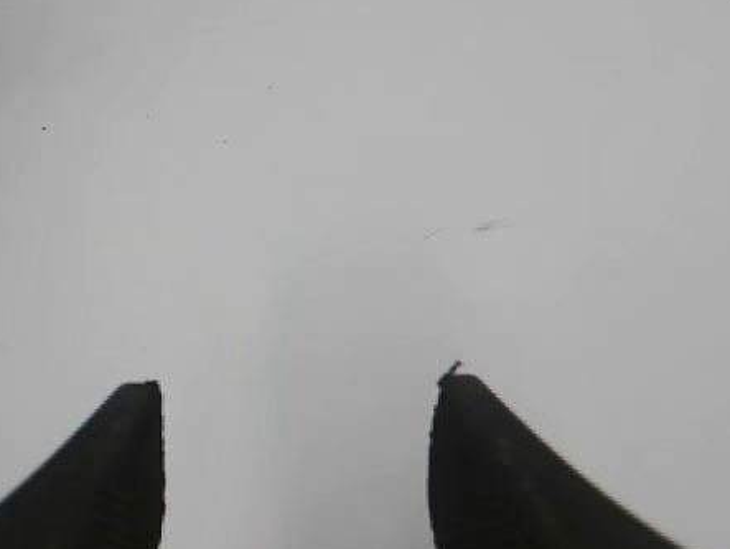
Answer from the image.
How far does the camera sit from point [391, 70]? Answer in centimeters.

45.7 cm.

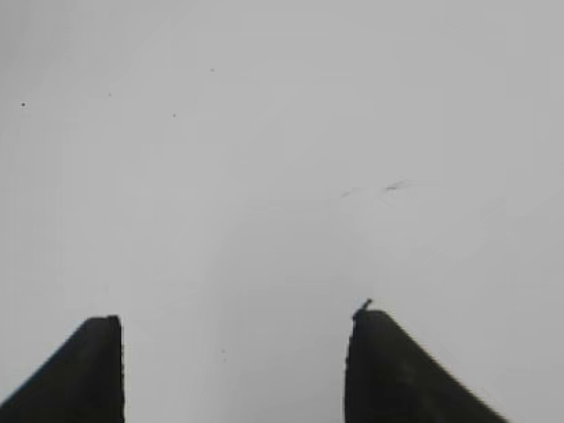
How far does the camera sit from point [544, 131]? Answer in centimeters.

42.9 cm.

